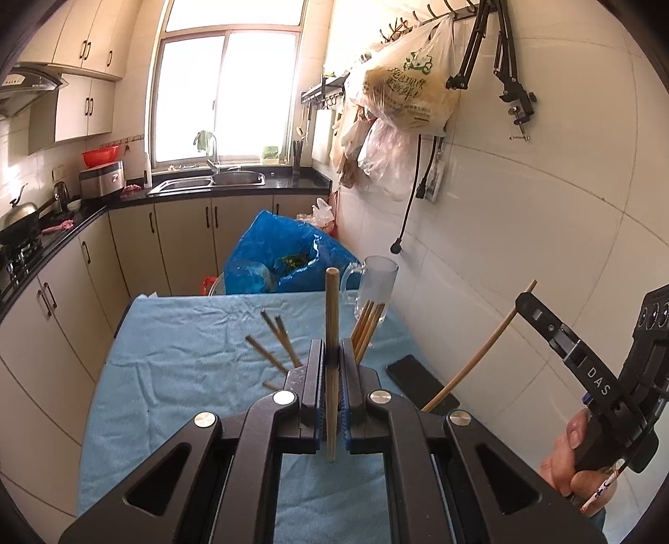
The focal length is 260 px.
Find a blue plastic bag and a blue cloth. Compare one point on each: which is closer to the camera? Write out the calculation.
Blue plastic bag: pixel (282, 254), depth ~ 91.8 cm
Blue cloth: pixel (180, 357), depth ~ 44.0 cm
Compare the depths: 44.0 < 91.8
Closer: blue cloth
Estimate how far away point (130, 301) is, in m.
1.451
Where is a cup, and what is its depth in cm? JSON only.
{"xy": [379, 270], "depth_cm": 59.5}
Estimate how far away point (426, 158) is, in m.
0.626
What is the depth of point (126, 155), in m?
1.331
